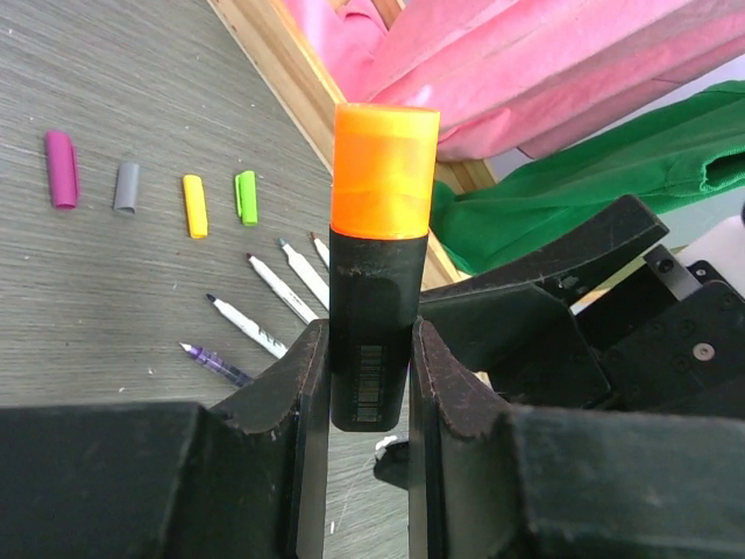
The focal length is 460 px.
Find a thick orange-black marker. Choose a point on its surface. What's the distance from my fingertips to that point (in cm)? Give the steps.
Where the fingertips would meet: at (365, 333), depth ≈ 14.9 cm
Thick orange-black marker: at (384, 144), depth ≈ 10.9 cm
Forward = object depth − fingertip depth = 10.9 − 14.9 = -4.0 cm
Right of the fingertips ≈ 0.5 cm
Down from the fingertips ≈ -5.0 cm
Straight-line distance = √(forward² + right² + down²) = √((-4.0)² + 0.5² + (-5.0)²) = 6.4 cm
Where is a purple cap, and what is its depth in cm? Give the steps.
Position in the image: (61, 150)
Edge pixels: (58, 131), (67, 208)
Span in the image = √((67 − 58)² + (208 − 131)²) = 78 px
Physical span ≈ 4.4 cm
Distance = focal length × physical span / span in the image = 460 × 4.4 / 78 = 25.9 cm
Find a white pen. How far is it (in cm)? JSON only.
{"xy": [281, 288], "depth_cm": 35.2}
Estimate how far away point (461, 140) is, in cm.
55.0
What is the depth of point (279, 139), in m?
0.397
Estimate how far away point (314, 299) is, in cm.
38.8
